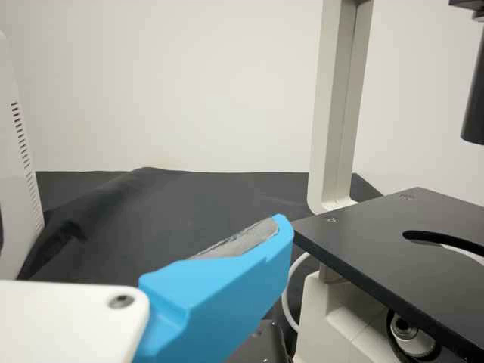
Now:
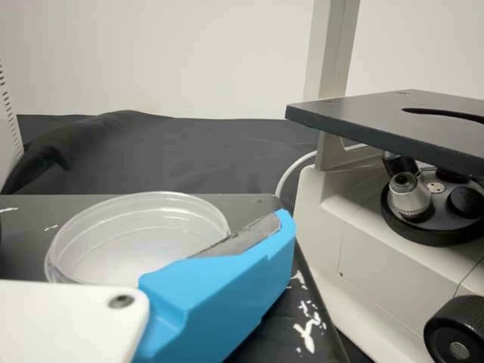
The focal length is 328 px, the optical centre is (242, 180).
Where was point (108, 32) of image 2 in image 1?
[130, 98]
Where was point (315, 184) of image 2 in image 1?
[320, 294]
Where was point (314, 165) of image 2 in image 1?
[317, 276]
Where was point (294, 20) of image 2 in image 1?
[305, 81]
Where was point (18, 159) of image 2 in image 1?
[38, 234]
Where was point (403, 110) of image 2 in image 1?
[404, 234]
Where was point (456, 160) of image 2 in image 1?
[449, 339]
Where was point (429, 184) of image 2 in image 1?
hidden
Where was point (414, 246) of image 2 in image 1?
out of view
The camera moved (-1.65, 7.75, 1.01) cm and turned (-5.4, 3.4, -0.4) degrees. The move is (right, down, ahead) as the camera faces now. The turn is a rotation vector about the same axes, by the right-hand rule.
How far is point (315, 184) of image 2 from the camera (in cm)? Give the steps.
In image 1: (320, 294)
Lens distortion: small
Without the rotation = (320, 294) rotated by (5.4, -3.4, 0.4) degrees = (297, 260)
Disparity in y = 260 − 184 = 76 px
Pixels from centre = 260 − 180 = 80 px
Depth = (focal length × move down − pixels from centre × move ahead) / disparity = (328 × 7.75 − 80 × 1.01) / 76 = (2542 − 80.8) / 76 = 2461.2 / 76 = 32.4 cm
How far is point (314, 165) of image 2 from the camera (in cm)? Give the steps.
In image 1: (317, 276)
Lens distortion: small
Without the rotation = (317, 276) rotated by (5.4, -3.4, 0.4) degrees = (295, 243)
Disparity in y = 243 − 165 = 78 px
Pixels from centre = 243 − 180 = 63 px
Depth = (focal length × move down − pixels from centre × move ahead) / disparity = (328 × 7.75 − 63 × 1.01) / 78 = (2542 − 63.63) / 78 = 2478.37 / 78 = 31.8 cm
